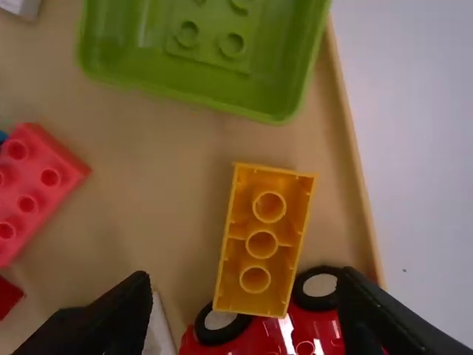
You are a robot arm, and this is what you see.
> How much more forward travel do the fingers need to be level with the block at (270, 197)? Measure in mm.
37 mm.
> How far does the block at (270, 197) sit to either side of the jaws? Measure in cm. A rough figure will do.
1 cm to the right.
